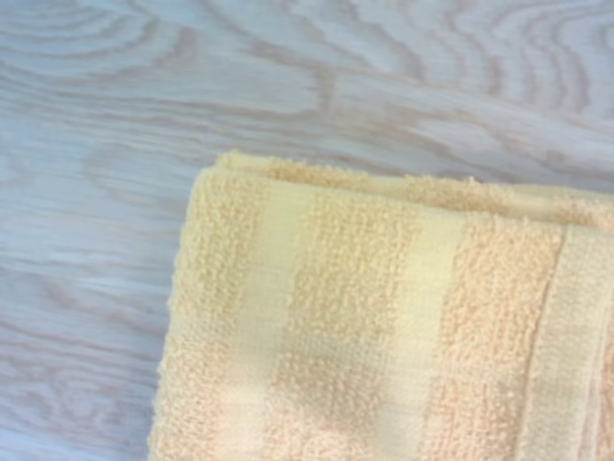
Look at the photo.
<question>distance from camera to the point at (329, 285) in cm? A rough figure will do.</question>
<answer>18</answer>
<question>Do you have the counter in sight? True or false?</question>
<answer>True.</answer>
